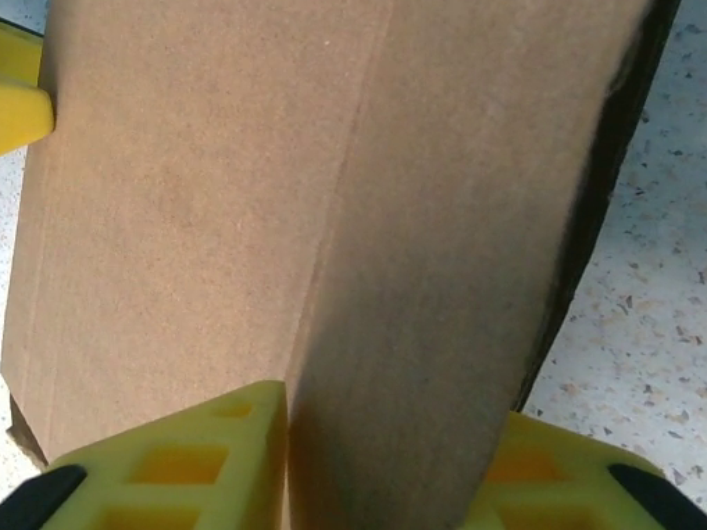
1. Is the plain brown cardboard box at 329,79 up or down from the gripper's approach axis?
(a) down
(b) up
(b)
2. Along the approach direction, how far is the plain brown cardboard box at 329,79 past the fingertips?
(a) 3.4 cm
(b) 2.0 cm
(a)
